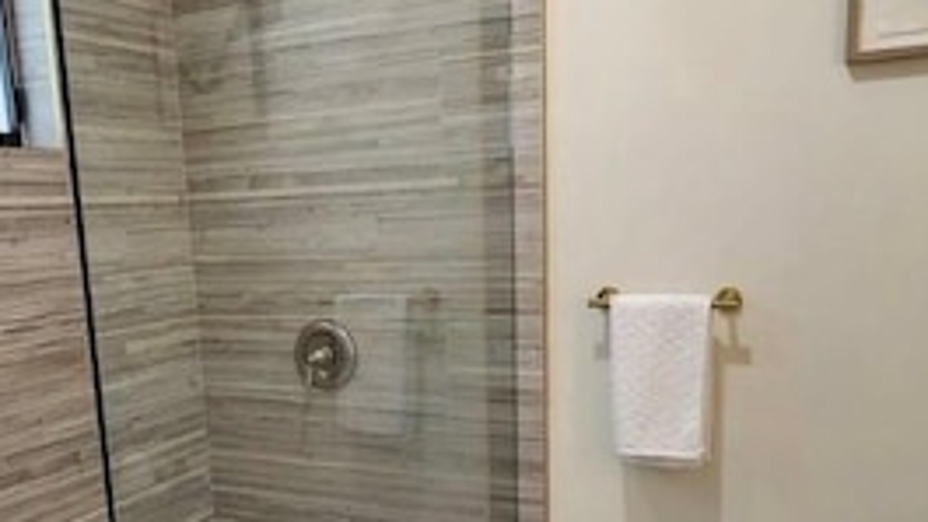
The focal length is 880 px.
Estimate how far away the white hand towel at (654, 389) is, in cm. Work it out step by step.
Opposite edges: (661, 292), (658, 464)
Physical size ≈ 34.4 cm
Size in pixels = √((661 - 658)² + (464 - 292)²) = 172 px
Distance = focal length × physical size / size in pixels = 880 × 34.4 / 172 = 176.0 cm
